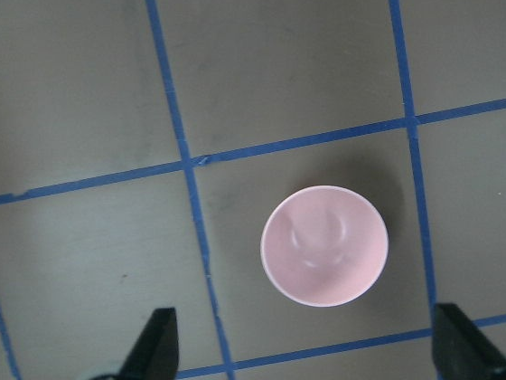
1. Distance of the bowl at pixel (x=324, y=239) from the lens?
44.6 cm.
2. Is the width of the bowl at pixel (x=324, y=239) above 20 cm? (Y/N)
N.
